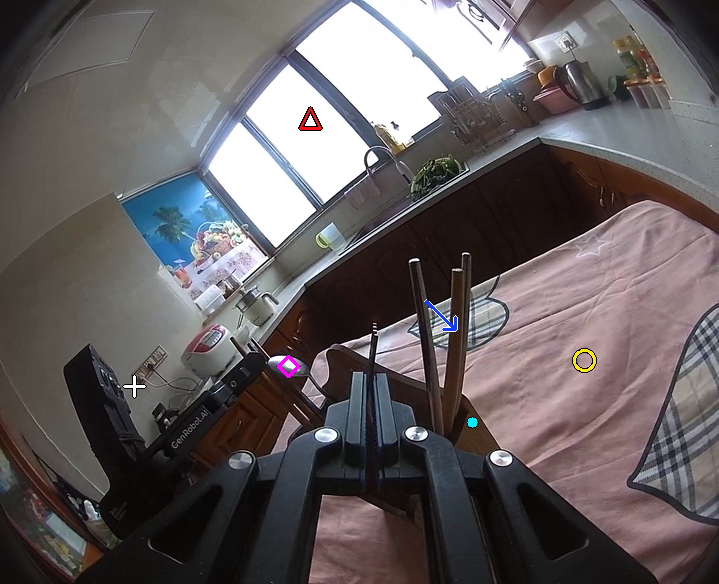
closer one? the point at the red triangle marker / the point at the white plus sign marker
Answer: point at the white plus sign marker
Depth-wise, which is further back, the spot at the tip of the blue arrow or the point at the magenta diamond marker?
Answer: point at the magenta diamond marker
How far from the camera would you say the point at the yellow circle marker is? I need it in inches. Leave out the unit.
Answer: 8.3
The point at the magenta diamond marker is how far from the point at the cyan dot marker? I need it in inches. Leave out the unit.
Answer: 6.0
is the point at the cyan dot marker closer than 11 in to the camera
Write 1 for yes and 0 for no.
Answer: 1
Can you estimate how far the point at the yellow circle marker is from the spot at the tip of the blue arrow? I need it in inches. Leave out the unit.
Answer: 8.5
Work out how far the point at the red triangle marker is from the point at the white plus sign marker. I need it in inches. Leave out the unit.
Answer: 82.4
